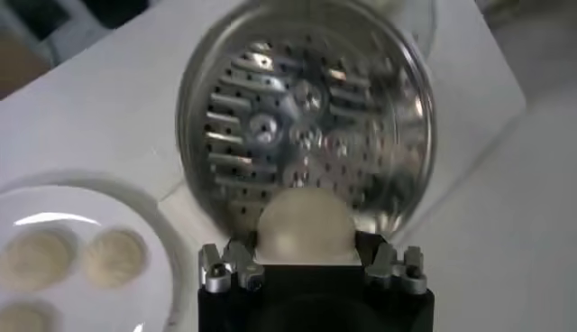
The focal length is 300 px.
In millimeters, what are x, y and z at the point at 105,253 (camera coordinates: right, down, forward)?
(-279, 130, 439)

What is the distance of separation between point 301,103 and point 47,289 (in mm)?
449

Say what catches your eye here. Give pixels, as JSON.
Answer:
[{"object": "baozi", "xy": [304, 224]}]

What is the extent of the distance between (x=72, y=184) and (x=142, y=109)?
15.0 centimetres

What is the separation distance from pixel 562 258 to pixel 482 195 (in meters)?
0.26

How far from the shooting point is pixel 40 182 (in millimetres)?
424

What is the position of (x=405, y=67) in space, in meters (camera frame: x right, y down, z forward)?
(0.137, -0.121, 0.355)

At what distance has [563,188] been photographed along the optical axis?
20.60 inches

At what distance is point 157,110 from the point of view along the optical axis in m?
0.47

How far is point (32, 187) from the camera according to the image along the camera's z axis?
1.315 feet

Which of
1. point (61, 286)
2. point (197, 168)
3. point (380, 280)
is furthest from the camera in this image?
point (61, 286)

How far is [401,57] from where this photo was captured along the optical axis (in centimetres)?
34.9

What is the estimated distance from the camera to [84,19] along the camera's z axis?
0.88 meters

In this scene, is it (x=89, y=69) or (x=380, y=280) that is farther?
(x=89, y=69)

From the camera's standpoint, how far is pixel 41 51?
89.0cm

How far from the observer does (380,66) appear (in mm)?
379

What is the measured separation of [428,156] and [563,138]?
398 mm

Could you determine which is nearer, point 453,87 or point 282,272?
point 282,272
